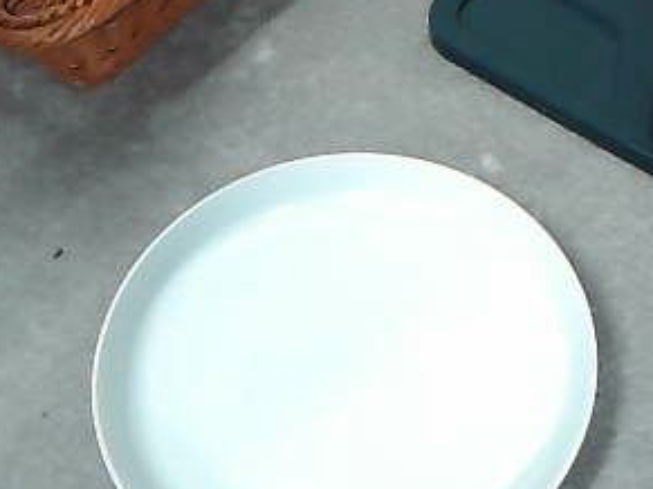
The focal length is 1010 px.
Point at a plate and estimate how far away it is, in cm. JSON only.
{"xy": [348, 351], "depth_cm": 38.8}
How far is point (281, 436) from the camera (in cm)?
37.5
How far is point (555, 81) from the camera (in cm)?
43.6
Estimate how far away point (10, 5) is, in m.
0.506
